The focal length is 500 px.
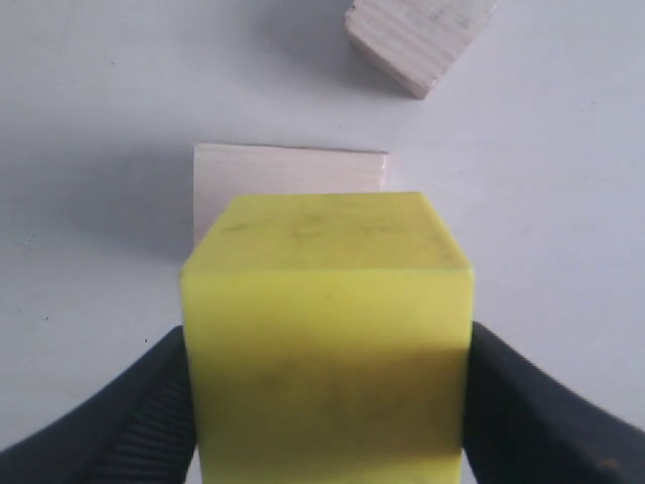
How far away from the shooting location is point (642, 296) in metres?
0.26

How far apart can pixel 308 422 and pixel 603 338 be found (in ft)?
0.81

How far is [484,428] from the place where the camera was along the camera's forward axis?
93 mm

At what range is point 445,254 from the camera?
99 mm

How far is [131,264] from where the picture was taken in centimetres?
31.4

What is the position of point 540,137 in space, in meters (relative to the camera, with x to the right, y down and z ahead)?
(0.114, -0.045, 0.260)

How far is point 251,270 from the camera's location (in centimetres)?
9.1

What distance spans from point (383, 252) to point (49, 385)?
0.33 m

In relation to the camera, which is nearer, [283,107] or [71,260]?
[283,107]

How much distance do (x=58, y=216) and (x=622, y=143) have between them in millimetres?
327

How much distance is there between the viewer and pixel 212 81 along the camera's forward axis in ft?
0.94

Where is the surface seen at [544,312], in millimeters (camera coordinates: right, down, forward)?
(122, 48, 272)

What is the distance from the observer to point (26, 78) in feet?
1.01

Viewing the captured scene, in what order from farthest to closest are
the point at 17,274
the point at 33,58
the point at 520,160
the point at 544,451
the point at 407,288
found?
the point at 17,274 → the point at 33,58 → the point at 520,160 → the point at 407,288 → the point at 544,451

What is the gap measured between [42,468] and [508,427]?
0.07 metres

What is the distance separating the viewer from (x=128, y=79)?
0.30 meters

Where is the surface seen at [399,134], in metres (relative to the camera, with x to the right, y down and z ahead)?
(0.043, -0.049, 0.273)

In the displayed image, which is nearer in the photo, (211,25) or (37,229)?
(211,25)

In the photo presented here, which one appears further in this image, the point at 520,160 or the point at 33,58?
the point at 33,58

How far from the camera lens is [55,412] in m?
0.34

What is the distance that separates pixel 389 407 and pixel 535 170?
217mm

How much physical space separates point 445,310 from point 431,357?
0.40 inches

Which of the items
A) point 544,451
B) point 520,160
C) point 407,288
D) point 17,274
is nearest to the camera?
point 544,451
